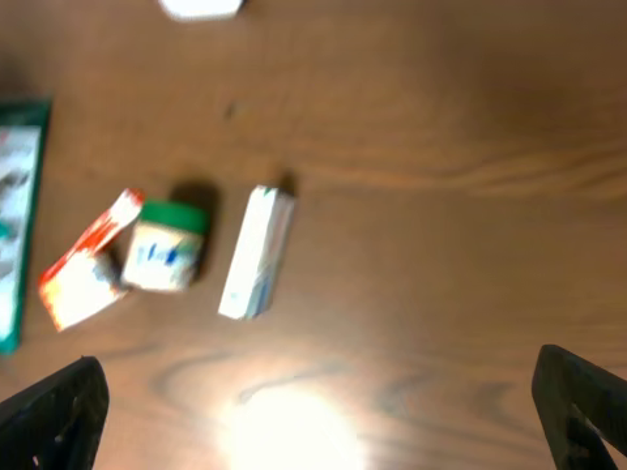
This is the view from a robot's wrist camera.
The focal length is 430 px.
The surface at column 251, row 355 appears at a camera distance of 17.3 in.
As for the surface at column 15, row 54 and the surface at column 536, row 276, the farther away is the surface at column 15, row 54.
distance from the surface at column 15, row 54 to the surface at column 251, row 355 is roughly 18.8 in
